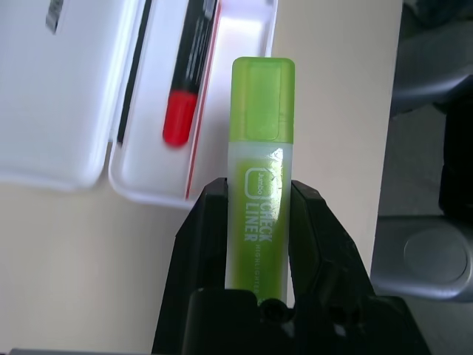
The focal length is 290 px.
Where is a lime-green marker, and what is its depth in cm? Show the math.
Location: (261, 118)
Opposite edges: (228, 178), (291, 180)
Size in pixels = sqrt((291 - 228)^2 + (180 - 178)^2) = 63 px
True size: about 2.3 cm
Depth = focal length * true size / size in pixels = 290 * 2.3 / 63 = 10.6 cm
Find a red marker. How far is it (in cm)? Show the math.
Location: (196, 37)
Opposite edges: (174, 69), (203, 75)
Size in pixels = sqrt((203 - 174)^2 + (75 - 69)^2) = 30 px
True size: about 1.8 cm
Depth = focal length * true size / size in pixels = 290 * 1.8 / 30 = 17.4 cm
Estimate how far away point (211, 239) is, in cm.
8.3
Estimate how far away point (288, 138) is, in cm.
10.7
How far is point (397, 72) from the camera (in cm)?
37.7
